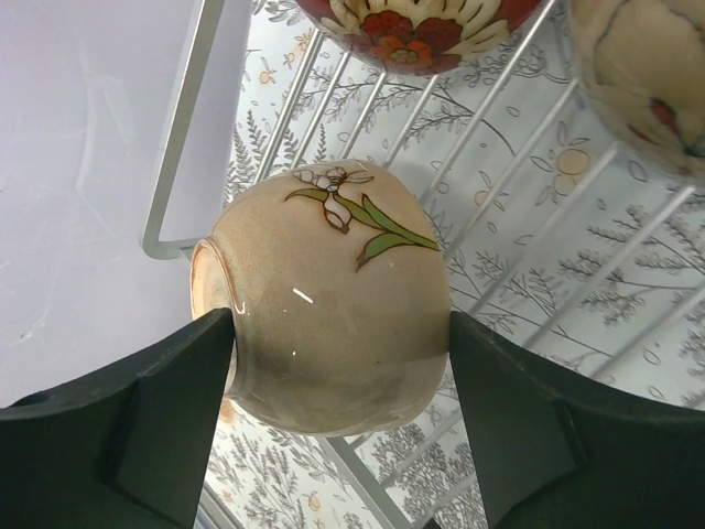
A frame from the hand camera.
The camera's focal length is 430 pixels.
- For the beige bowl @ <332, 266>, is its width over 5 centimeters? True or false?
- True.
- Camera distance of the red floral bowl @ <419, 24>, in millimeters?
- 135 millimeters.
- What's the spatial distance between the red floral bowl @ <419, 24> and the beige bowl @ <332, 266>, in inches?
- 3.2 inches.
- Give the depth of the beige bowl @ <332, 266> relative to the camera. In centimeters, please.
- 13.4 centimeters.
